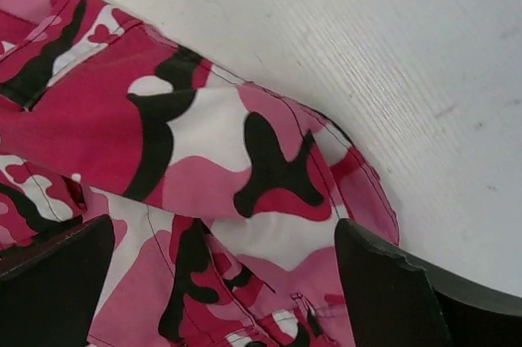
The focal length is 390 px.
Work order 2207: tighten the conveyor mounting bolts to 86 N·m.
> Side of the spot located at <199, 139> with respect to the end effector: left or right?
left
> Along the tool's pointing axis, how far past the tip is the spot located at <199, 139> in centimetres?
about 10 centimeters
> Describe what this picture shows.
Two dark gripper fingers reach in from the bottom of the view over a crumpled pink, white and black camouflage cloth lying on a pale surface.
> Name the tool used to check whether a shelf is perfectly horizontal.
A spirit level is used to check whether a shelf is horizontal.
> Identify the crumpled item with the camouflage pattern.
It is a piece of fabric, possibly a garment, with a pink, white and black camouflage pattern.
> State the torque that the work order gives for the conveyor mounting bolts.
The work order gives a torque of 86 N·m.
